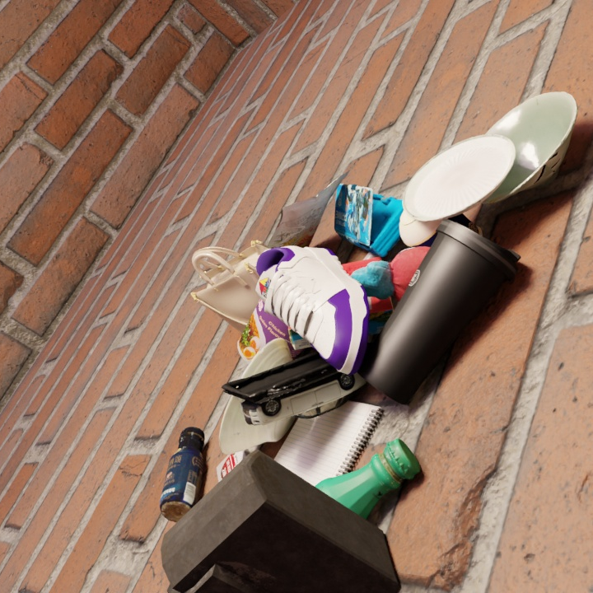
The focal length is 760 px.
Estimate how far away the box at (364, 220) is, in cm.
118.5
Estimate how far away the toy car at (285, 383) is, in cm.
96.4
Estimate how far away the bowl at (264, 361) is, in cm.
104.4
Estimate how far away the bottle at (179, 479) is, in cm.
117.1
